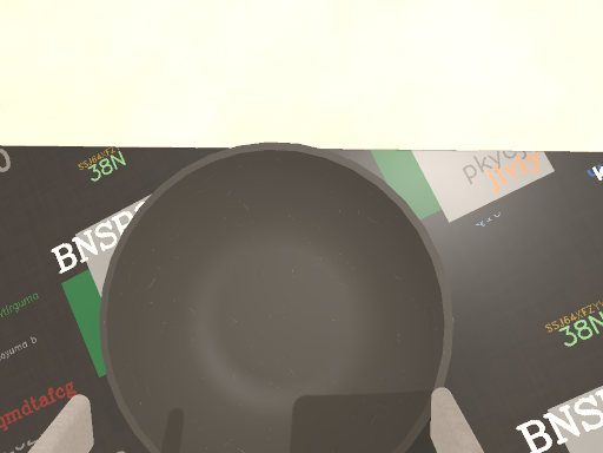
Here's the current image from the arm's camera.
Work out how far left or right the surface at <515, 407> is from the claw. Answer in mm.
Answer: Should be 95 millimeters right.
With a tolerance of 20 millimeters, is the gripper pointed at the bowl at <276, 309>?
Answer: yes
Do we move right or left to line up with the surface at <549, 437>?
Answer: Right, I think.
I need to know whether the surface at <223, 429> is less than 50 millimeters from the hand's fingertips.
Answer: no
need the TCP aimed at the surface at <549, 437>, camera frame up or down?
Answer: Down, in the camera frame.
